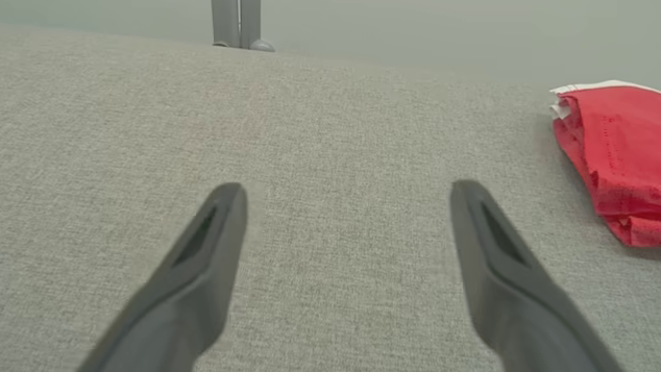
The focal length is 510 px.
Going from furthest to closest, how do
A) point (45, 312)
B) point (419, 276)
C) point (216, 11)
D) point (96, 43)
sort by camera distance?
point (216, 11), point (96, 43), point (419, 276), point (45, 312)

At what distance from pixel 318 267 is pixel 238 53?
242mm

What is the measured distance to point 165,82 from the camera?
37.0 cm

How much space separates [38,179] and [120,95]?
3.76 inches

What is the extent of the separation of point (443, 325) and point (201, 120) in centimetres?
20.0

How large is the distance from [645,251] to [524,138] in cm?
11.3

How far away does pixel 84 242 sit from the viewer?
9.69 inches

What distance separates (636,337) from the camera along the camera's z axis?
24.2 centimetres

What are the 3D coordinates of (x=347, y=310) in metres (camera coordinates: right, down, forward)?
(0.008, 0.055, 0.234)

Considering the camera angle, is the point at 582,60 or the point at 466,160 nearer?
the point at 466,160

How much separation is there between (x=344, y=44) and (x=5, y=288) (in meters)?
0.588

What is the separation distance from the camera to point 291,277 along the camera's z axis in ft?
0.800

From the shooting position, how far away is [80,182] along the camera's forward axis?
276 millimetres

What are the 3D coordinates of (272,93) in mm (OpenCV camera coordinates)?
(-43, -69, 375)

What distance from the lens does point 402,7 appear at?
0.693 meters

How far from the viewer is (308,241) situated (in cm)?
26.1

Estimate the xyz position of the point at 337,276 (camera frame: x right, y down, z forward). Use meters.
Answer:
(0.003, 0.043, 0.247)

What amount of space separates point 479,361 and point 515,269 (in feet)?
0.501

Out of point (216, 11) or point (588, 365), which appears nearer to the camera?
point (588, 365)

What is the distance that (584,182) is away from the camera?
1.013 ft

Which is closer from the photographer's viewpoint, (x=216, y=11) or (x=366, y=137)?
(x=366, y=137)

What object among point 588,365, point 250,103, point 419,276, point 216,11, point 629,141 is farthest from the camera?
point 216,11

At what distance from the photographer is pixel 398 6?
0.692m
